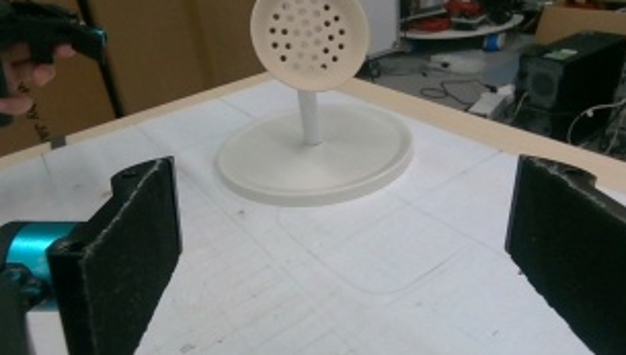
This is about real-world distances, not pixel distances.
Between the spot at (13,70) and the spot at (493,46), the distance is 285.4 centimeters.
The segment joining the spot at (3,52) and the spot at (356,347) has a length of 39.6 centimeters.
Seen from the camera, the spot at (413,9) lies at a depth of 299.6 centimeters.
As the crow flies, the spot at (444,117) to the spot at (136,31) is 159.4 centimeters.
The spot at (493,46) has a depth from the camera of 278.4 centimeters.
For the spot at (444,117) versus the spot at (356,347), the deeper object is the spot at (444,117).
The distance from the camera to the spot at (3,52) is 39.2 centimeters.
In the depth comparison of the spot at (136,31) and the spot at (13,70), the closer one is the spot at (13,70).
